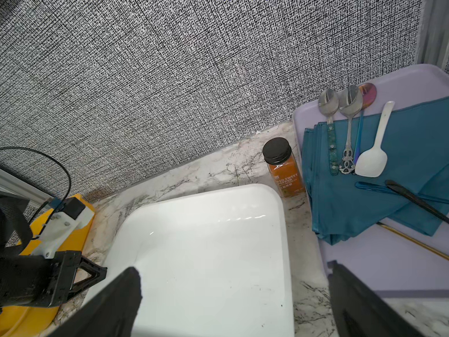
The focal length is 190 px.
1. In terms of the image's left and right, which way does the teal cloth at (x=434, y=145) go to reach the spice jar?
Left
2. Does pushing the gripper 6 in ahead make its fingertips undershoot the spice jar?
Yep
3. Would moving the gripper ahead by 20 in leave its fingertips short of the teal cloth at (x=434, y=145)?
Nope
